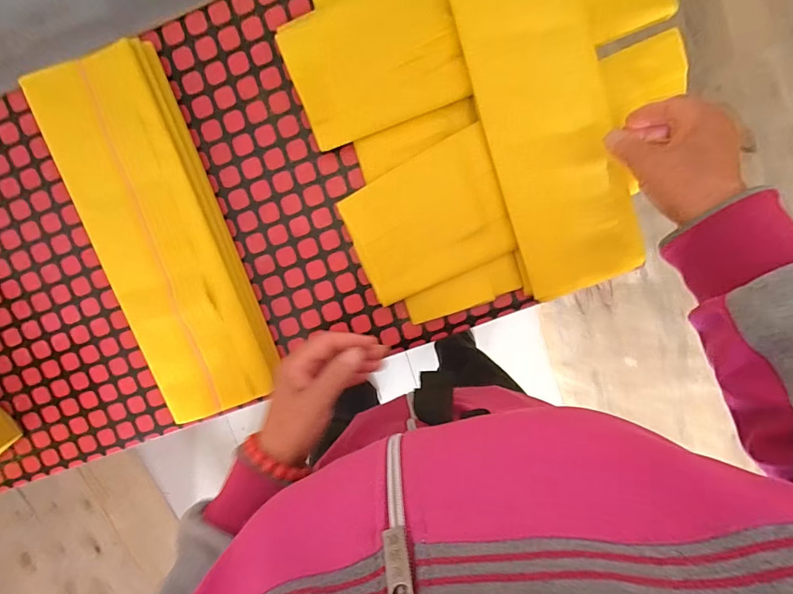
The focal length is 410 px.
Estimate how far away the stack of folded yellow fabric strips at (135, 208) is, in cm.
42.5
